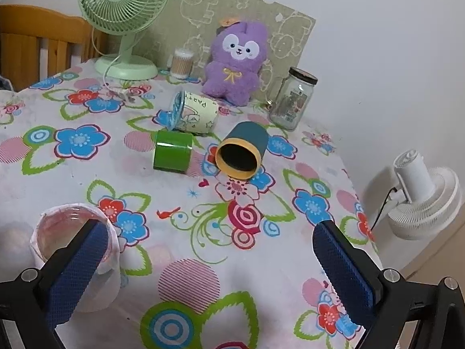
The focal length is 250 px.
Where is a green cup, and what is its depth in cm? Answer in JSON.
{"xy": [172, 152], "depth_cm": 31.1}
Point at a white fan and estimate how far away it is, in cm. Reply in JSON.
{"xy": [407, 216], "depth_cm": 55.1}
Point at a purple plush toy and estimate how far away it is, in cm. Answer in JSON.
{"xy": [239, 51], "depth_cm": 56.1}
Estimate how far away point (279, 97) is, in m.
0.555
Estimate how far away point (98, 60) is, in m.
0.580
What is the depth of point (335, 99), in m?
0.654
